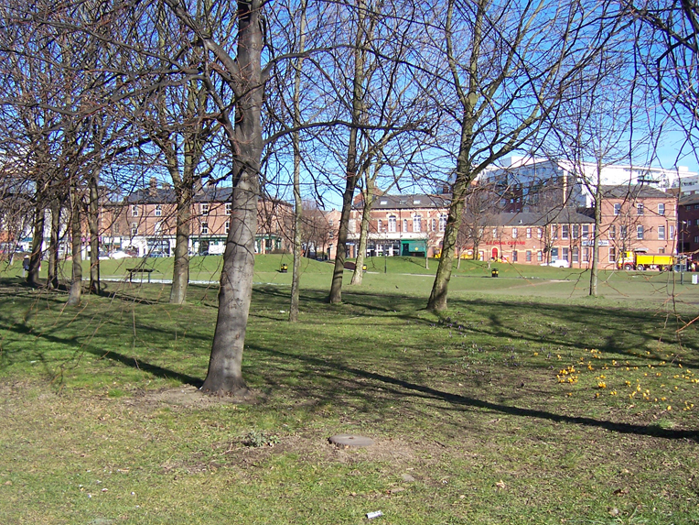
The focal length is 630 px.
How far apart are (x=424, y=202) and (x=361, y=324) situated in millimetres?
5099

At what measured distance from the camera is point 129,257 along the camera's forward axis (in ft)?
22.0

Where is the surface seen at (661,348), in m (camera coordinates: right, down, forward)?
(6.13, 1.69, 12.53)

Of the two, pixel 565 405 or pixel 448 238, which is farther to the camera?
pixel 448 238

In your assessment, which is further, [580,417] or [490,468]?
[580,417]

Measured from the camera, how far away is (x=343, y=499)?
4.99 metres

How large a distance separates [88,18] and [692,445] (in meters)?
9.44

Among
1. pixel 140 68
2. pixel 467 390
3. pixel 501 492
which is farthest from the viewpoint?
pixel 467 390

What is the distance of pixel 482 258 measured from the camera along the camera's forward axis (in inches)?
2760

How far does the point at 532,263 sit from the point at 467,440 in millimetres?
74119

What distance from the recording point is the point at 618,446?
636cm

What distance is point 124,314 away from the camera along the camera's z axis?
1442cm

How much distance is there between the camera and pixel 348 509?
15.7ft

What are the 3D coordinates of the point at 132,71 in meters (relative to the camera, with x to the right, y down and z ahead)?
(-2.33, -2.05, 6.65)

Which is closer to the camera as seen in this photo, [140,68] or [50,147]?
[50,147]

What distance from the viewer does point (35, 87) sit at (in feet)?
25.1

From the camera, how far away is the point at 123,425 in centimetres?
690

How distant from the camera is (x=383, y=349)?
12.1 metres

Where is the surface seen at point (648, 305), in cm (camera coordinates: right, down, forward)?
(942, 136, 2008)

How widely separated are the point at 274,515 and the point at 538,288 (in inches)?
1212

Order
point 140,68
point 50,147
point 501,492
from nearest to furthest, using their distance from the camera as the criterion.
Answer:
point 501,492, point 50,147, point 140,68

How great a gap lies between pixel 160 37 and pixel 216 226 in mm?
2701

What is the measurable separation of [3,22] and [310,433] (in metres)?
6.87
